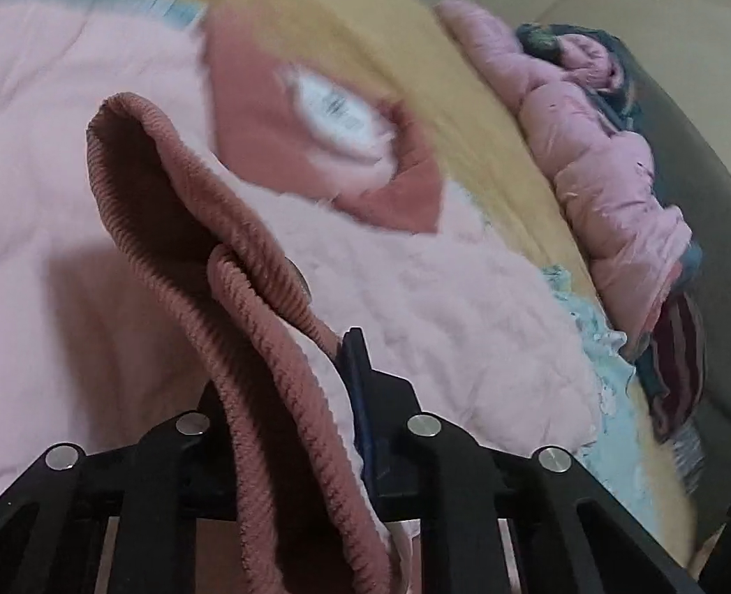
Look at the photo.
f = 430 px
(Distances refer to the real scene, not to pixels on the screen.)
Q: Kindly provide the distance between pixel x=92, y=75 and pixel x=310, y=179.
A: roughly 14.7 centimetres
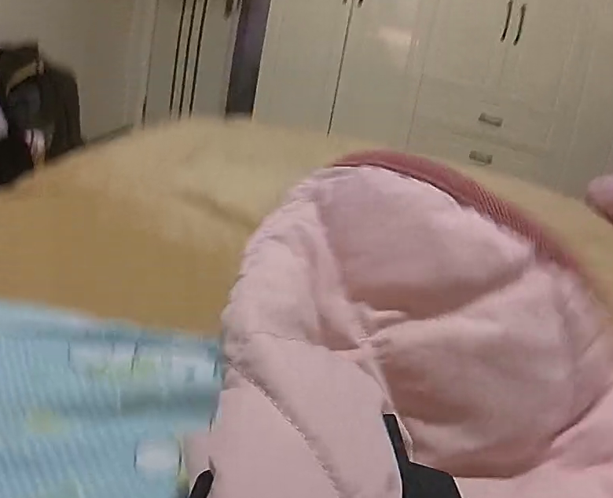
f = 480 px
Q: Kindly provide the distance between pixel x=183, y=184 and pixel x=427, y=145.
A: roughly 185.0 centimetres
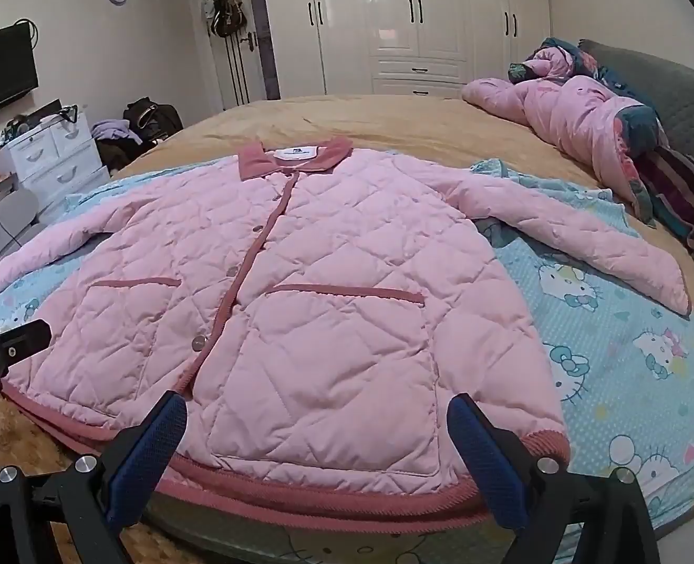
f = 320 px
Q: Kindly provide the distance between pixel x=345, y=73 and pixel x=227, y=343.
A: roughly 269.8 centimetres
